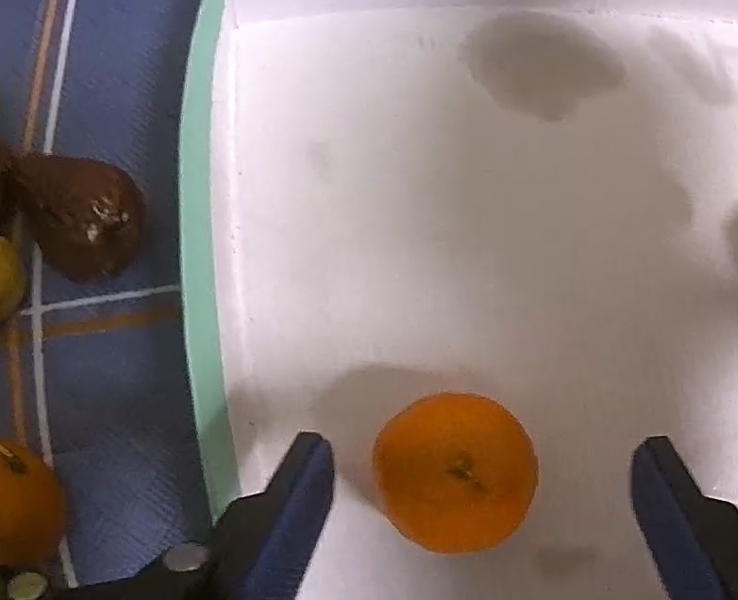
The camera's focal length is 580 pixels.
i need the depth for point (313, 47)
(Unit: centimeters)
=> About 18.4 centimetres
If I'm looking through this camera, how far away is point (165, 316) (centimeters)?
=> About 16.2 centimetres
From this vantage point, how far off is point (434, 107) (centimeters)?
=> About 17.9 centimetres
